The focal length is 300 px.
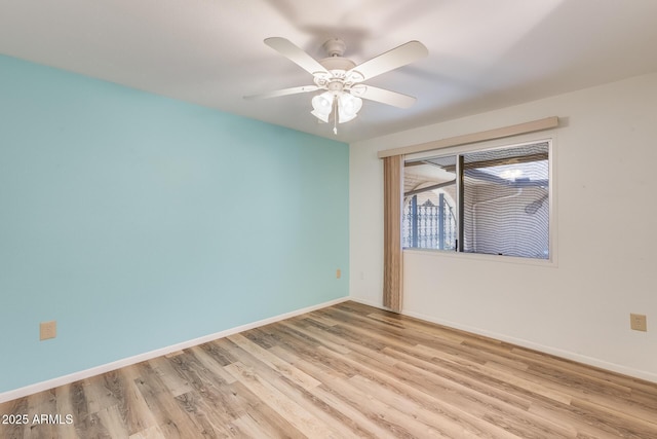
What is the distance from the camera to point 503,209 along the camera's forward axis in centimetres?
298

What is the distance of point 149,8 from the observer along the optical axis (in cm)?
155

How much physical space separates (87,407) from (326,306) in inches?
102

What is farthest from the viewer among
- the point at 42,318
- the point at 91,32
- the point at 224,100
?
the point at 224,100

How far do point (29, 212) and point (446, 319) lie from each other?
3.79 m

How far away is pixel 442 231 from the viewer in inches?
135

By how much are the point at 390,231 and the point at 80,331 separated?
3132mm

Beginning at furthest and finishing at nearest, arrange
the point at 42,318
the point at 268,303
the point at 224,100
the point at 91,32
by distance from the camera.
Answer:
the point at 268,303
the point at 224,100
the point at 42,318
the point at 91,32

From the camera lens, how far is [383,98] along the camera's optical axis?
193cm

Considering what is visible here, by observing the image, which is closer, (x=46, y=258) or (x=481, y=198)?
(x=46, y=258)

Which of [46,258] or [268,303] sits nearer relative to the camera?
[46,258]

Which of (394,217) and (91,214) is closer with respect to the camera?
(91,214)

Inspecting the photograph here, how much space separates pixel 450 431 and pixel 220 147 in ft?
9.61

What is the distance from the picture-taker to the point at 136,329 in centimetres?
251

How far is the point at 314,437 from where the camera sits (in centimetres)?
167

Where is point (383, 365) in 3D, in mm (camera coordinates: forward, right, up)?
(2465, 452, -1199)

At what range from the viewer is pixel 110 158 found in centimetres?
238

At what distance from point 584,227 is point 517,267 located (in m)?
0.62

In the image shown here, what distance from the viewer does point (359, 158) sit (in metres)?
4.21

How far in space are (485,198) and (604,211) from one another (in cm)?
93

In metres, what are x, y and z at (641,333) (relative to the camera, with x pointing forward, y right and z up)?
(2.27, 2.36, -0.86)

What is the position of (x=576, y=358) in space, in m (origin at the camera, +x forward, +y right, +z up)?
(2.53, 2.09, -1.17)

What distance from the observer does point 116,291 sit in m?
2.41
